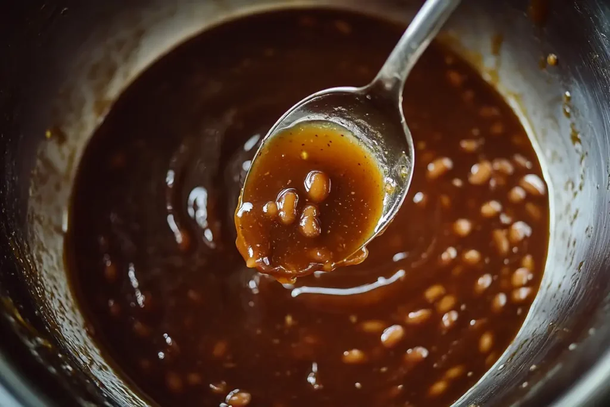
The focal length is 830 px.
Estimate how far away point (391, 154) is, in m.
0.263
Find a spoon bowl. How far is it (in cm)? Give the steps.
Pixel: (369, 131)
Endpoints: (321, 91), (410, 179)
Size in the image = sqrt((410 - 321)**2 + (179 - 91)**2) = 125 px
True size ~ 4.0 cm
Depth = focal length * true size / size in the image = 830 * 4.0 / 125 = 26.6 cm
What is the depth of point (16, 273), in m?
0.257
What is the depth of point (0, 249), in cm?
25.5
